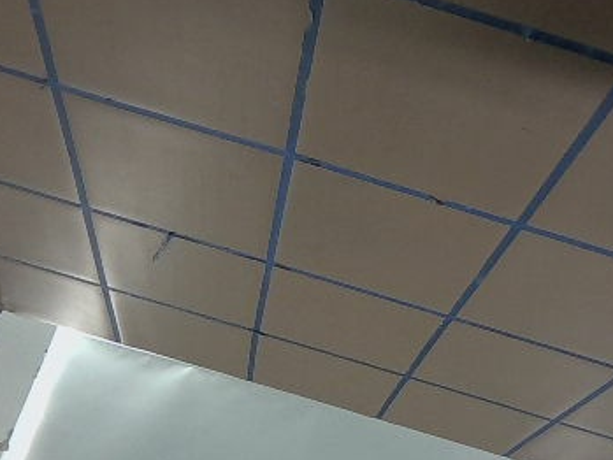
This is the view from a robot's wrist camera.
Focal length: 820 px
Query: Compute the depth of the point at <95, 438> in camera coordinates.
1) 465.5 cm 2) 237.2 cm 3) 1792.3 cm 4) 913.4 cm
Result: 2
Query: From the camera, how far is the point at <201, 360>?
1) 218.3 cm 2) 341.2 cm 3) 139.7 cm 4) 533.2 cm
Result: 3
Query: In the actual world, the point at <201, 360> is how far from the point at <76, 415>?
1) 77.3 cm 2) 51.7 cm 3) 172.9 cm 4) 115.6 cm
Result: 4
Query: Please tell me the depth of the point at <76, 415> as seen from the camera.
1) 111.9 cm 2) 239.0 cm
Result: 2
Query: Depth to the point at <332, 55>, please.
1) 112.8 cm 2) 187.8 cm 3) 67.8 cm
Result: 3
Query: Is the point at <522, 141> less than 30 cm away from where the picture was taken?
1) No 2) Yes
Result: 1
